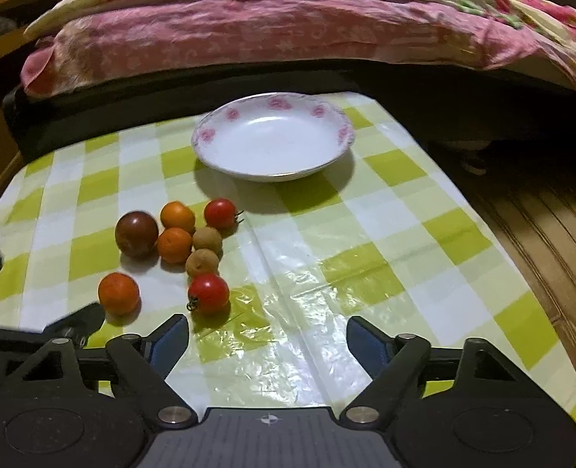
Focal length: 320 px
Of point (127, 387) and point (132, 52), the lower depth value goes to point (127, 387).
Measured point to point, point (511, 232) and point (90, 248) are 33.0in apart.
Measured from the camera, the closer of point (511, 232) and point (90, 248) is point (90, 248).
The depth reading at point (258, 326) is 8.8in.
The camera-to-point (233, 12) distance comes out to 14.4in.
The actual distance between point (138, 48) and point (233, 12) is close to 5.6in.
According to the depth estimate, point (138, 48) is 14.0in from the camera.
